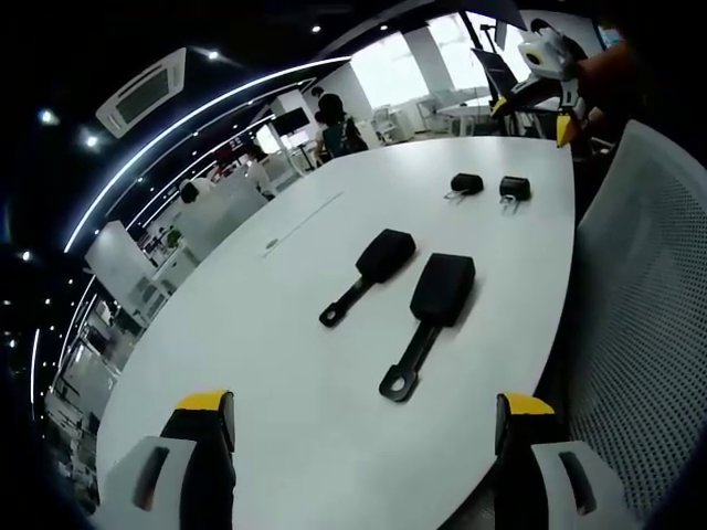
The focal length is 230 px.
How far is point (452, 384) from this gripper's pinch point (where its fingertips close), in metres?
0.093

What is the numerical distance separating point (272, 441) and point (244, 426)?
5.2 cm

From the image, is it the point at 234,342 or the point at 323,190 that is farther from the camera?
the point at 323,190

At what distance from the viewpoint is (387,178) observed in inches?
21.93

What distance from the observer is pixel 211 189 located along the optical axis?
3.117ft

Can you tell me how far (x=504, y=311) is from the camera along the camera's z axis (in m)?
0.194

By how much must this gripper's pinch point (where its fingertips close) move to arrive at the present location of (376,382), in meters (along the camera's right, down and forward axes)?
(0.008, 0.034, 0.086)

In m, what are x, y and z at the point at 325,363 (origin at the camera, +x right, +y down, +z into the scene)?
(-0.042, 0.088, 0.240)

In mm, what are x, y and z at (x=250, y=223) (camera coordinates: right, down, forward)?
(-469, -240, 866)

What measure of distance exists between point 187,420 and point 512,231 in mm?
352

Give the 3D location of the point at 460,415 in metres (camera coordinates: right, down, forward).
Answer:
(0.075, 0.104, 0.150)

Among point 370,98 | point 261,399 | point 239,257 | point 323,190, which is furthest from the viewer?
point 370,98

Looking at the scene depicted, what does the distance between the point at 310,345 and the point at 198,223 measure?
1077 mm

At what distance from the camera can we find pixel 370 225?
0.409 metres

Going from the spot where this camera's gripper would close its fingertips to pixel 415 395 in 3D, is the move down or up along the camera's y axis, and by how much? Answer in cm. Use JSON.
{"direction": "down", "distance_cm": 3.8}

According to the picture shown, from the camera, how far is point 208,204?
3.118ft

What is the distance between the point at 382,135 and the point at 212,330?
13.988ft

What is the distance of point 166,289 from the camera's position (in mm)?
1756

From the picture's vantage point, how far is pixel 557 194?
0.869 feet

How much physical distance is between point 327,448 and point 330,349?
110mm

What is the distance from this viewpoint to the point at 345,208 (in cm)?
51.8

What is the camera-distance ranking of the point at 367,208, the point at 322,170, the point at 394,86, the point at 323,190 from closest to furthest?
the point at 367,208
the point at 323,190
the point at 322,170
the point at 394,86

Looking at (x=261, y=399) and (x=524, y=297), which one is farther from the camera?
(x=261, y=399)

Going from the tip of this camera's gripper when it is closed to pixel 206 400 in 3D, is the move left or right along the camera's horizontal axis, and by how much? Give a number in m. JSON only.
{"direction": "left", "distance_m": 0.076}

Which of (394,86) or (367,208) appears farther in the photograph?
(394,86)

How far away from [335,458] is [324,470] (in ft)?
0.055

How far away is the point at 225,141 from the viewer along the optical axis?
14.147 feet
